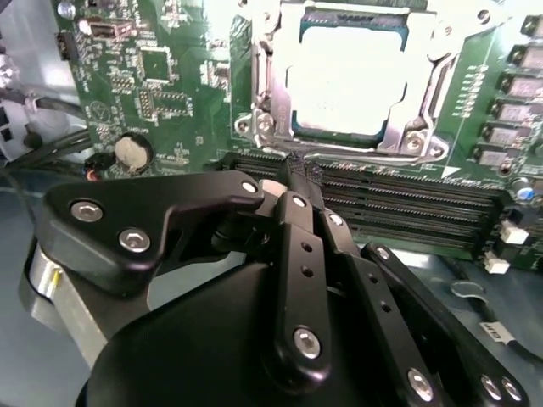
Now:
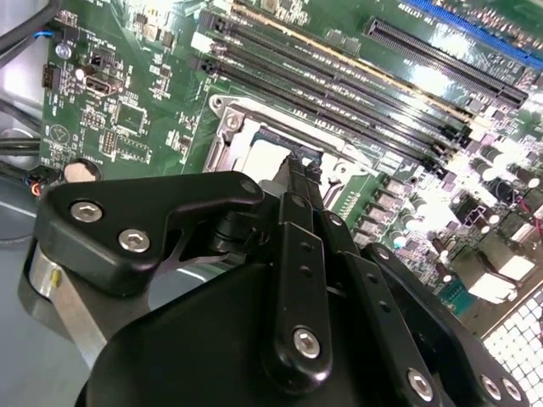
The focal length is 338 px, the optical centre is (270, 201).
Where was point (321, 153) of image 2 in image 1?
[404, 16]
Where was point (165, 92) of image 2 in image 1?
[179, 15]
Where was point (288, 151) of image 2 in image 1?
[354, 30]
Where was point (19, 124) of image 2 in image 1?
[73, 118]
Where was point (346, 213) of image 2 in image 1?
[469, 105]
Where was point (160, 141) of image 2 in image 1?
[195, 81]
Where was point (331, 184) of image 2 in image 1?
[433, 63]
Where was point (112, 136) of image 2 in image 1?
[146, 95]
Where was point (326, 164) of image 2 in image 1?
[418, 34]
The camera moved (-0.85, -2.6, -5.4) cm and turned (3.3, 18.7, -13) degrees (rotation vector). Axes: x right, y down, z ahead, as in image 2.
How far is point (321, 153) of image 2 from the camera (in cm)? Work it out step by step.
Same point in image 1: (404, 16)
Lens distortion: small
With the camera's turn undone = (404, 16) rotated by (-3.3, -18.7, 13) degrees = (317, 74)
Shift in y = 74 − 153 = -79 px
Pixels from centre = 74 − 201 = -127 px
Depth = (focal length × move down − pixels from centre × move ahead) / shift = (338 × (-2.6) − (-127) × (-5.4)) / (-79) = (-878.8 − 685.8) / (-79) = -1564.6 / (-79) = 19.8 cm
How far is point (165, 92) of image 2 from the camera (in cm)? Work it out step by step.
Same point in image 1: (179, 15)
Lens distortion: small
With the camera's turn undone = (179, 15) rotated by (-3.3, -18.7, 13) degrees = (101, -13)
Shift in y = -13 − 92 = -105 px
Pixels from centre = -13 − 201 = -214 px
Depth = (focal length × move down − pixels from centre × move ahead) / shift = (338 × (-2.6) − (-214) × (-5.4)) / (-105) = (-878.8 − 1155.6) / (-105) = -2034.4 / (-105) = 19.4 cm
